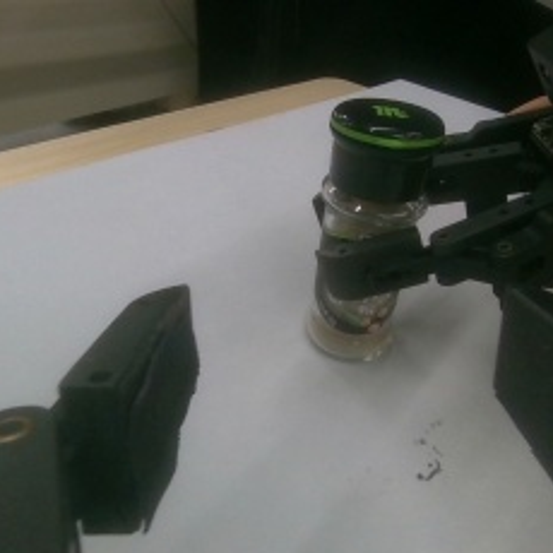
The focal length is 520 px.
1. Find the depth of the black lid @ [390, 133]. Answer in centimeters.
About 17.9 centimeters from the camera.
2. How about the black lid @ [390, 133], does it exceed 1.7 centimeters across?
Yes.
